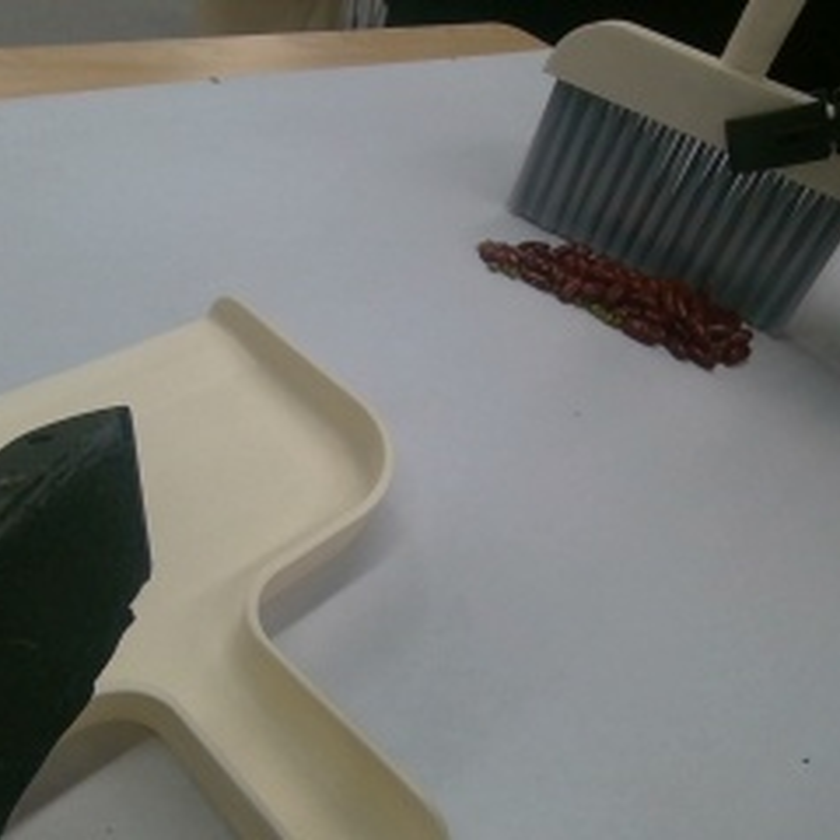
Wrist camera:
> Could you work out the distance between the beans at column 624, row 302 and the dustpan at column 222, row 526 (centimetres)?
21.4 cm.
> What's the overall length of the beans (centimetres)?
11.5 cm.
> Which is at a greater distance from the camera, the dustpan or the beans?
The beans.
